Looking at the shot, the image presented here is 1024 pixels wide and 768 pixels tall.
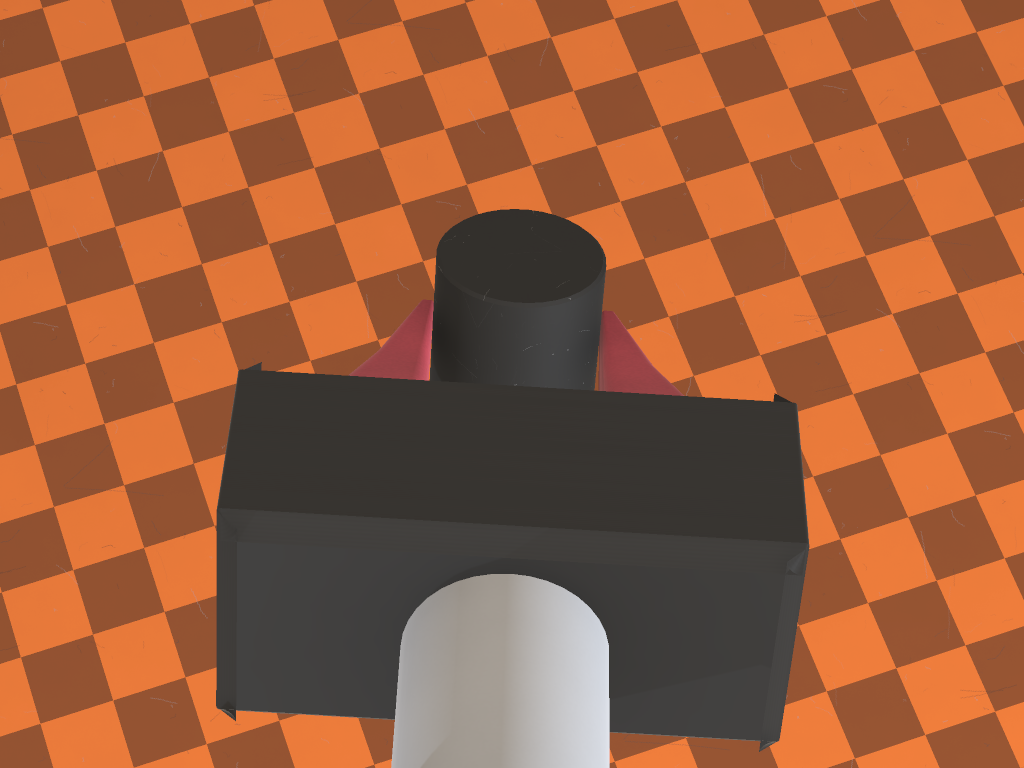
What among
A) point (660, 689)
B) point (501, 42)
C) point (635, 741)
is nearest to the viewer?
point (660, 689)

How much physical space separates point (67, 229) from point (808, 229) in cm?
45.6

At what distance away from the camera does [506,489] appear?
2.163ft

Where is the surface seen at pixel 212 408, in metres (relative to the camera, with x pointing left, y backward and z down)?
(0.179, -1.821, 0.015)

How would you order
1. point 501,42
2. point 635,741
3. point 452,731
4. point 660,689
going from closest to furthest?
point 452,731 → point 660,689 → point 635,741 → point 501,42

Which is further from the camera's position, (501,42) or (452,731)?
(501,42)

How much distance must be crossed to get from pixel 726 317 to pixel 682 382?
2.06 inches

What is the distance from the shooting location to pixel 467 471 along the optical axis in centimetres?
66.3

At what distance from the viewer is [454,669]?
62.7 centimetres

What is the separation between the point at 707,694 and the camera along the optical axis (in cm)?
67.1

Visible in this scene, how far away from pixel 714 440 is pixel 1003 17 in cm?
132.1

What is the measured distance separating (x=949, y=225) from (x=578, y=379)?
1156 mm

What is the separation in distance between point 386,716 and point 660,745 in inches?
41.70

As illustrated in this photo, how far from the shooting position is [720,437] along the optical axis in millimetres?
678

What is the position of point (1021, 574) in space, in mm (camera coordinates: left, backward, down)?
(-296, -1770, 110)

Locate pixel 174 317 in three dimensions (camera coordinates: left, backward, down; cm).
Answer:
(20.5, -184.9, -4.0)

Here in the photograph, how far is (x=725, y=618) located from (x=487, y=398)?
75 millimetres

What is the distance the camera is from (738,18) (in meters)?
1.947

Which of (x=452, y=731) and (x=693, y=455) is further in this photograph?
(x=693, y=455)

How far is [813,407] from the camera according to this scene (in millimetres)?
1820

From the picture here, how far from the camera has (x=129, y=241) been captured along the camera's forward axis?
1874 millimetres

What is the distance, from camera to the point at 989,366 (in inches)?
72.13
